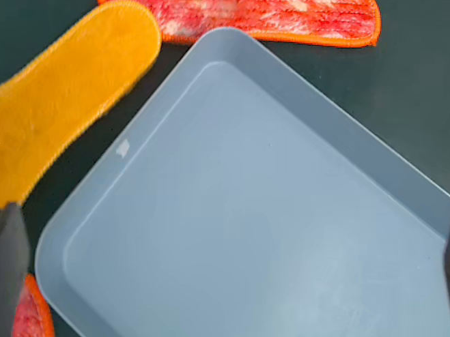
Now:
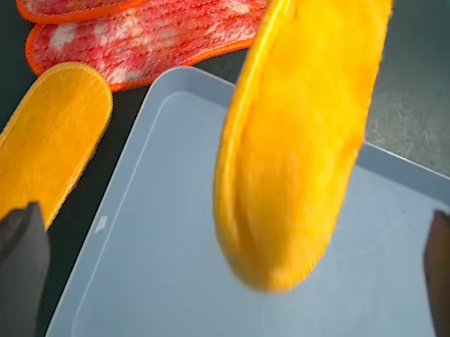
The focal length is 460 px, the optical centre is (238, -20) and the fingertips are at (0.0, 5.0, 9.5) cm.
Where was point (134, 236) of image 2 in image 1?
[153, 175]
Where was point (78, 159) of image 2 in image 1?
[116, 88]
